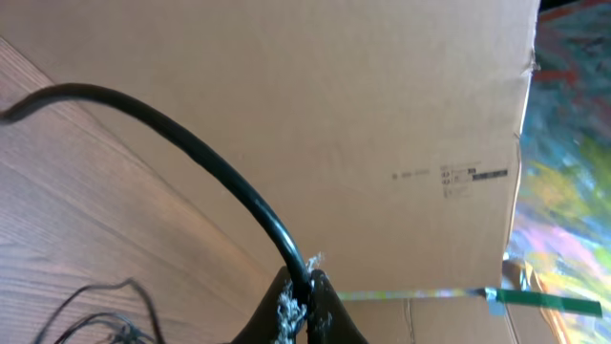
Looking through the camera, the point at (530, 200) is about 123.7 centimeters away.
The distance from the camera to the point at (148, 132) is 61.5 centimeters.
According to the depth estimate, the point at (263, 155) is 64.2 centimeters from the camera.
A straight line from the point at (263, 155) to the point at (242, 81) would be 17.5 centimeters long.
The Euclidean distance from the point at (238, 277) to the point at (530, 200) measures 116.6 centimeters.
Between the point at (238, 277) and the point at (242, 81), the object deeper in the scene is the point at (238, 277).
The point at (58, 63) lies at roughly 50.9 centimeters from the camera.
